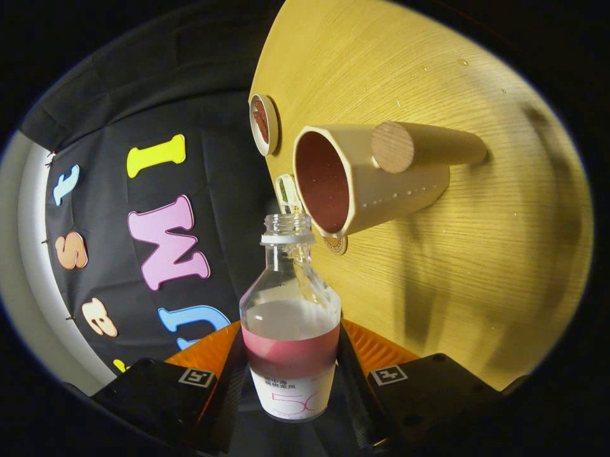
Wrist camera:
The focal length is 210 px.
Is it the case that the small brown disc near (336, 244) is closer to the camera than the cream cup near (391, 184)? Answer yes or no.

No.

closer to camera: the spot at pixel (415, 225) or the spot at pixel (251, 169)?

Out of the spot at pixel (415, 225) and the spot at pixel (251, 169), closest to the camera is the spot at pixel (415, 225).

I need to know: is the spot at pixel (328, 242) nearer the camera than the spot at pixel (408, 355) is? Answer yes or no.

No.

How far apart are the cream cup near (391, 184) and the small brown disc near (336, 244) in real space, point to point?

The distance from the cream cup near (391, 184) to the small brown disc near (336, 244) is 26.3 cm.

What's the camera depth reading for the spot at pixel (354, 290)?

In camera coordinates, the spot at pixel (354, 290) has a depth of 34.6 cm.

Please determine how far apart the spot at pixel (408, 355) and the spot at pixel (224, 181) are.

Measured point to point, the spot at pixel (408, 355) and the spot at pixel (224, 181) are 79.4 cm apart.

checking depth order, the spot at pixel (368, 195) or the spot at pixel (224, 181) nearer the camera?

Between the spot at pixel (368, 195) and the spot at pixel (224, 181), the lens is nearest to the spot at pixel (368, 195).

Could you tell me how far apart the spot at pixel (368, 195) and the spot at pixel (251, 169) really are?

Measured in 3D, the distance from the spot at pixel (368, 195) to the spot at pixel (251, 169) is 73.7 cm.

